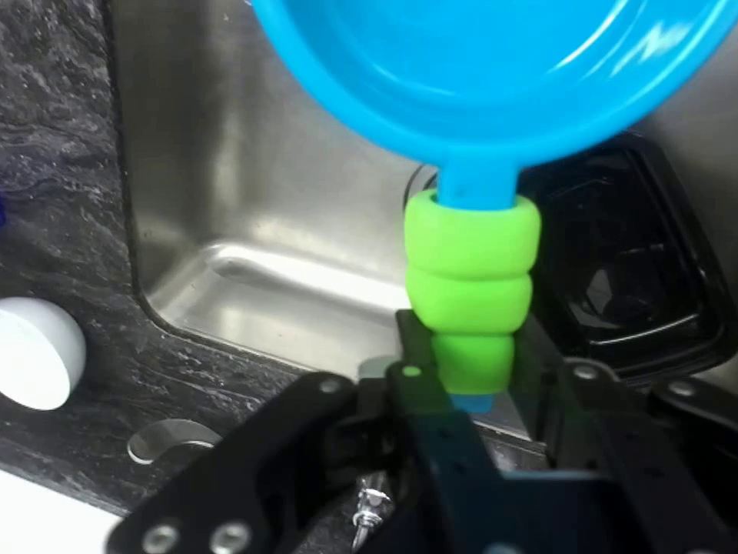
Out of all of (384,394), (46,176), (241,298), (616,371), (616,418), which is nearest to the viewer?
(616,418)

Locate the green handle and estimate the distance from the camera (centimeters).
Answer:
(471, 262), 14.7 centimeters

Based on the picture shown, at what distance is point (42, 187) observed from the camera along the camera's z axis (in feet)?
1.567

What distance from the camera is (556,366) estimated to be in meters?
0.135

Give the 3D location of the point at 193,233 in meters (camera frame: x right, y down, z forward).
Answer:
(-0.187, -0.046, 0.599)

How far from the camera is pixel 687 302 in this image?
47.9cm

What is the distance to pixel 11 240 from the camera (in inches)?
20.41

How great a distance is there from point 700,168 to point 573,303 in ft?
0.502

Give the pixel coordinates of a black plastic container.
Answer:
[621,254]

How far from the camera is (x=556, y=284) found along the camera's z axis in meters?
0.522

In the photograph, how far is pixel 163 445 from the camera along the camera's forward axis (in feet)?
1.512

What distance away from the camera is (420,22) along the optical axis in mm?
148

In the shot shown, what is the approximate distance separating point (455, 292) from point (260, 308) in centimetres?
44.8

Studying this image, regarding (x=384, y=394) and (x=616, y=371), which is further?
(x=616, y=371)

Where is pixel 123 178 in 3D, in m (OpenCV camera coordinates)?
(-0.200, -0.080, 0.459)

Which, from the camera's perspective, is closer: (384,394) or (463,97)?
(384,394)

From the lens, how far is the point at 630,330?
1.704 ft

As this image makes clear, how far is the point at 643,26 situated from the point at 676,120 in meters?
0.356

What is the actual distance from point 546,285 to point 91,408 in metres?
0.496
